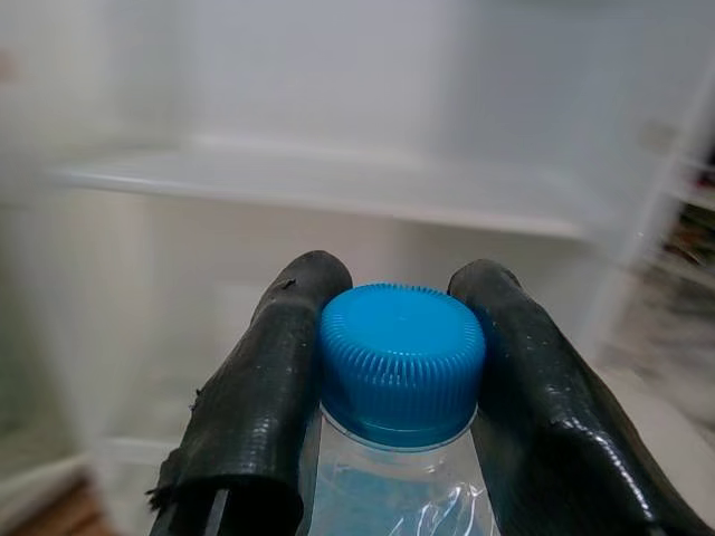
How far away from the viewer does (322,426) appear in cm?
7.3

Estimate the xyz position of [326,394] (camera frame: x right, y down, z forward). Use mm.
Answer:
(-5, 22, 73)

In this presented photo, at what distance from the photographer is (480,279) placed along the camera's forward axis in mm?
85

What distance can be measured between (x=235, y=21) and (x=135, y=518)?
0.41m

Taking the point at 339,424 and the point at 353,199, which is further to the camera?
the point at 353,199

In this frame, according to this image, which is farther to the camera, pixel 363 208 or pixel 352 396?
pixel 363 208

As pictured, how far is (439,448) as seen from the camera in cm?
7.4

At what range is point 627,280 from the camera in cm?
26.0

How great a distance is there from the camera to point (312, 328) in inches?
2.82

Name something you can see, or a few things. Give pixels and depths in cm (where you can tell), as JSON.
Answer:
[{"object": "clear water bottle", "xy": [393, 475]}, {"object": "blue cap", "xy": [402, 361], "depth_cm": 6.7}]

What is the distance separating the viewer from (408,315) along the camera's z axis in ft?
0.25

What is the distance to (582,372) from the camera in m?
0.06

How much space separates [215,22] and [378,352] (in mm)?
266

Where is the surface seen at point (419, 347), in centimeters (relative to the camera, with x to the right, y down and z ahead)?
(1.0, 1.3, 6.9)

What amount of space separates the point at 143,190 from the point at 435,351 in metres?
0.23

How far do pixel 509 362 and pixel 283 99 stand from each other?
26.1 centimetres

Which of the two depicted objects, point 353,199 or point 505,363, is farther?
point 353,199

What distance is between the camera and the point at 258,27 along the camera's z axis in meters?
0.27
